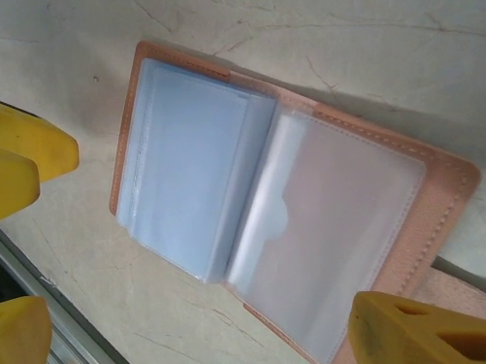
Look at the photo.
The card holder at (275, 195) is located 9 cm from the end effector's fingertips.
